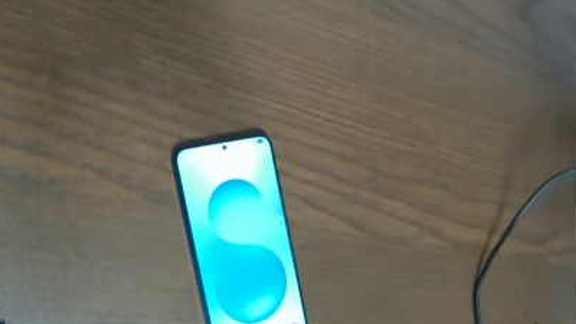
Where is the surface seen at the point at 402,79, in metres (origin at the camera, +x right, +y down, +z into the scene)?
(0.099, -0.071, 0.433)

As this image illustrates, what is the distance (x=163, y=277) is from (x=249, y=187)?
0.09m

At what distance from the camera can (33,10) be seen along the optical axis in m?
0.28

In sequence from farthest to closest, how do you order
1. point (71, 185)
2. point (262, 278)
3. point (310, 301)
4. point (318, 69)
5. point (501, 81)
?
point (501, 81) → point (318, 69) → point (310, 301) → point (262, 278) → point (71, 185)

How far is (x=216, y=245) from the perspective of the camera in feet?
1.02

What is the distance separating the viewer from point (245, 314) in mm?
315

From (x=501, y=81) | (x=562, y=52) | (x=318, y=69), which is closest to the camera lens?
(x=318, y=69)

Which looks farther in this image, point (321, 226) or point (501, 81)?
point (501, 81)

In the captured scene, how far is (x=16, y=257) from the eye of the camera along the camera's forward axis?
0.828 feet

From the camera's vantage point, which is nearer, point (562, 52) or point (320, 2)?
point (320, 2)

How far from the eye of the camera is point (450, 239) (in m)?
0.44

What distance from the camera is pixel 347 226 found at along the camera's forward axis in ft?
1.25

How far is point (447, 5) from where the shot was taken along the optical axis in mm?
475

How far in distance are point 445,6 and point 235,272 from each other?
0.33m

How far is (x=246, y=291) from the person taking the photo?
1.041 feet

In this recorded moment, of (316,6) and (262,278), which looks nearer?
(262,278)

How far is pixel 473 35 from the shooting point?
49.0 cm

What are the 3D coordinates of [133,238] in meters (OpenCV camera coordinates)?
(-0.100, 0.049, 0.290)

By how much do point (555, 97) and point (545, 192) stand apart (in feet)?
0.35

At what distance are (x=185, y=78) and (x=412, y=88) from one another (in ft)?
0.70

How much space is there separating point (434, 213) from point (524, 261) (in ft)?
0.44

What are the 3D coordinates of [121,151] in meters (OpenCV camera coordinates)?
(-0.107, -0.007, 0.293)

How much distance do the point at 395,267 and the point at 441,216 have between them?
0.232ft
